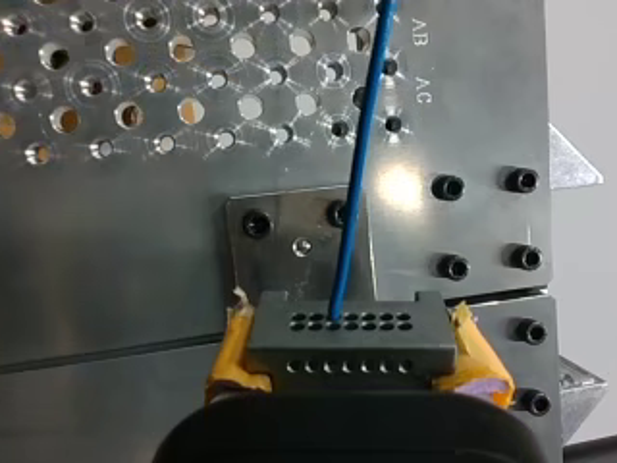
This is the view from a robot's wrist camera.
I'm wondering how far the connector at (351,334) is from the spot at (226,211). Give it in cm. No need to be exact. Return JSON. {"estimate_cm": 10}
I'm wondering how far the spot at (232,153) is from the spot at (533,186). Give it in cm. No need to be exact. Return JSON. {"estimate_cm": 11}
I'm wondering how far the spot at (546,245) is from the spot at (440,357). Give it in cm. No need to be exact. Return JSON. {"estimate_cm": 13}
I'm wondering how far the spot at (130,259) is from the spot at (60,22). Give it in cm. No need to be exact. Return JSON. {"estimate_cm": 8}
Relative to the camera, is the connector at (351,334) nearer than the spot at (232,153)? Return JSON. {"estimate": true}
